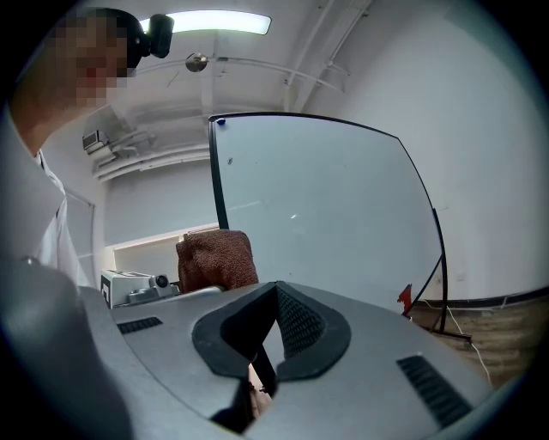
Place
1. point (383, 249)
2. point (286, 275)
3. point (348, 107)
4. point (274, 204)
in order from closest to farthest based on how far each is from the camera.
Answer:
point (286, 275)
point (274, 204)
point (383, 249)
point (348, 107)

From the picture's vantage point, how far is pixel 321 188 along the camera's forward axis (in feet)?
1.182

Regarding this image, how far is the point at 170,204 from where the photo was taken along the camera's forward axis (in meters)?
1.633

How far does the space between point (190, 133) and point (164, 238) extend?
1797 mm

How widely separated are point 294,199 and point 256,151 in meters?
0.179

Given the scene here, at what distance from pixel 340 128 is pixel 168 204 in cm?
222.8

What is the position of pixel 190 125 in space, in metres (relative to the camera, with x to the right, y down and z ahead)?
(-1.450, -1.592, 1.677)

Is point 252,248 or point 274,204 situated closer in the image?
point 252,248

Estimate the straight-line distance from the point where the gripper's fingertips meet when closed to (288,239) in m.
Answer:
0.201

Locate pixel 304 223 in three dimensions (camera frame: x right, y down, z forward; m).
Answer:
(0.074, 0.013, 0.322)

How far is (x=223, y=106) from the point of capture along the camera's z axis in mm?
1678

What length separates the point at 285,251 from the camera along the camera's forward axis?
295mm

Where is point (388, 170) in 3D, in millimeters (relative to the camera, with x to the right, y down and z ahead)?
(545, -234, 489)

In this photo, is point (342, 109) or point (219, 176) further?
point (342, 109)

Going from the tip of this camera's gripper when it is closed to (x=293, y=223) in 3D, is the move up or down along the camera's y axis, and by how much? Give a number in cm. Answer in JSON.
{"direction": "up", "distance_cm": 4.1}

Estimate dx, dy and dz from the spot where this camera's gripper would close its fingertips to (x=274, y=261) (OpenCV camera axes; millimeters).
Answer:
(6, 44, 178)

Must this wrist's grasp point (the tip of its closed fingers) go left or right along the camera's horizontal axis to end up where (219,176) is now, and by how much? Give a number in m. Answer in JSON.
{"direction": "left", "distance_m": 0.137}

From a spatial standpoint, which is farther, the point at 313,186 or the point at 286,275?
the point at 313,186

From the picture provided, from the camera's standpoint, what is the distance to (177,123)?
5.130ft

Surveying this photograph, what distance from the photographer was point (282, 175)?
1.128ft

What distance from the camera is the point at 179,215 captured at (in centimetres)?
166.2

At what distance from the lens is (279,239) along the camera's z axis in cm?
29.9

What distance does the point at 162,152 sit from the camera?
52.39 inches

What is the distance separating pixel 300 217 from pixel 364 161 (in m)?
0.408

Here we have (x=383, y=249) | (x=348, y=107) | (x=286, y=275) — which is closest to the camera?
(x=286, y=275)

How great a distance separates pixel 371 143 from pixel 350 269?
615 millimetres

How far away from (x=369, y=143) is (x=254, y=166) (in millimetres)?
595
